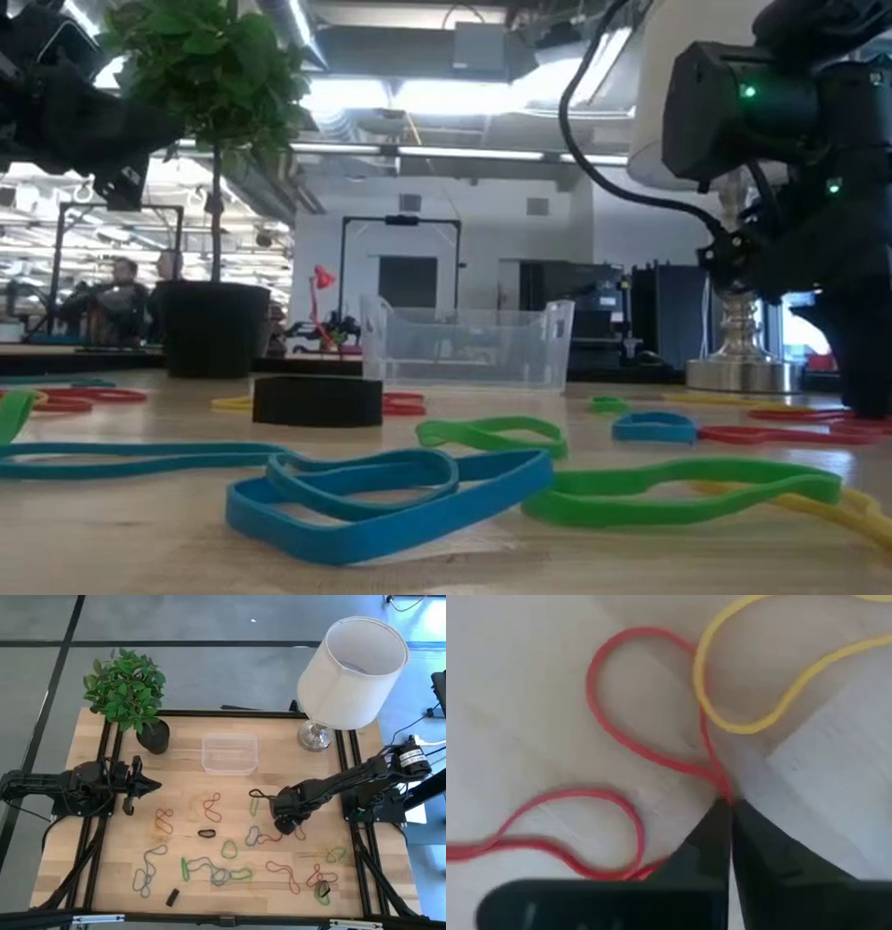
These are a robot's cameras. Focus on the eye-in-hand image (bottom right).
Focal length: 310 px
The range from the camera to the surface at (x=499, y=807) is 10.6 cm.
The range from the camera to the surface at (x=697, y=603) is 8.1 cm.
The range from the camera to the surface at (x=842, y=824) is 10.6 cm.
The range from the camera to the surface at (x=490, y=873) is 11.7 cm.
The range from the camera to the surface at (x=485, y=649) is 8.7 cm.
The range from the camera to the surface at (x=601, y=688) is 9.0 cm.
